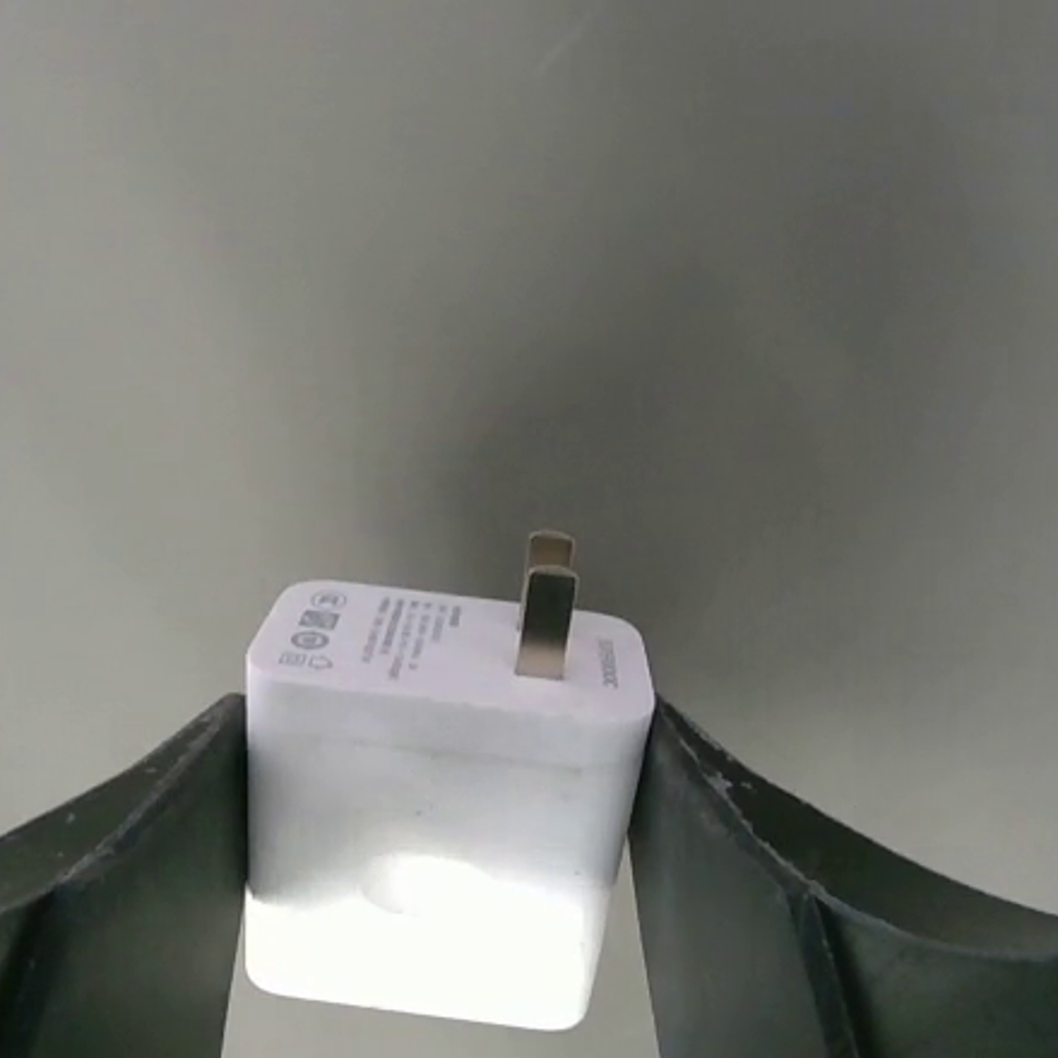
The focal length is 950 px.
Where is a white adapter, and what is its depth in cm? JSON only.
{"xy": [450, 744], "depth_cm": 11.9}
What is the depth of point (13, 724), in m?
0.278
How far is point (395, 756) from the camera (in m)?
0.120
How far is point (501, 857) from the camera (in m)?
0.126
